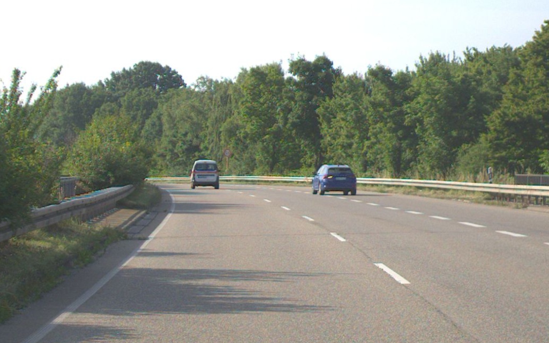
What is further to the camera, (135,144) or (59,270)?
(135,144)

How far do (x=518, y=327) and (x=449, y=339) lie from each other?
117 cm

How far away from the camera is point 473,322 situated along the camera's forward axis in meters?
17.2

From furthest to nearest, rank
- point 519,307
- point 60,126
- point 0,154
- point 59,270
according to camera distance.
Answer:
point 60,126
point 59,270
point 0,154
point 519,307

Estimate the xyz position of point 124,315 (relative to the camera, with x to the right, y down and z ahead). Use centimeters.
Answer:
(-147, 139, 1792)

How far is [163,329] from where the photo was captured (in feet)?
54.3

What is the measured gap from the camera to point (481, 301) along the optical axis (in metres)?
19.6

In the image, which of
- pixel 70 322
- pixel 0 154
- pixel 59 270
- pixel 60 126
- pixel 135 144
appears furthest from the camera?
pixel 135 144

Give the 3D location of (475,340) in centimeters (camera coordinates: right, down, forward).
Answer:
(169, 141, 1540)

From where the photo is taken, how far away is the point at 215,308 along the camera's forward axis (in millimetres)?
18855

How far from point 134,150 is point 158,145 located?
11021 mm

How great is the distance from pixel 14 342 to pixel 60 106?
406 inches

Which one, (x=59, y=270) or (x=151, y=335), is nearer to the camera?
(x=151, y=335)

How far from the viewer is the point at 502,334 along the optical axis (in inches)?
620

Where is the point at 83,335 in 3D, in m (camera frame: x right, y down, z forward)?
(-1.65, 1.41, 15.84)

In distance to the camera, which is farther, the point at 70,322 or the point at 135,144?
the point at 135,144

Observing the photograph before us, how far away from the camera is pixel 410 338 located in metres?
15.4

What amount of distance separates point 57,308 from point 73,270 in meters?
4.44

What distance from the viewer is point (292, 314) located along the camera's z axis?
18.0 m

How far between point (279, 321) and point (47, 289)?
3.77 metres

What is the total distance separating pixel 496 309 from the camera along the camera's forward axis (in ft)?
61.1

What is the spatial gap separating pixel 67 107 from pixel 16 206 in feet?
15.3

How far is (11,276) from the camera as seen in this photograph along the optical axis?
20156 millimetres
